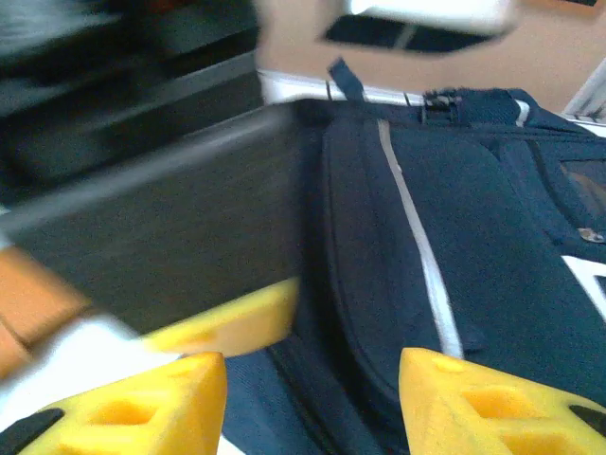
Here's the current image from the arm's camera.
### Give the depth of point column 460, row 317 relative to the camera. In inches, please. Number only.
8

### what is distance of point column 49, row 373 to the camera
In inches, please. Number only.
8

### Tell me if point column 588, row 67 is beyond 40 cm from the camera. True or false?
True.

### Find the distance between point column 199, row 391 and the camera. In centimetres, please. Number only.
7

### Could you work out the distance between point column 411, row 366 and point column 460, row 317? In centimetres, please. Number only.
14

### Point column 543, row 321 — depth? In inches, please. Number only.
8

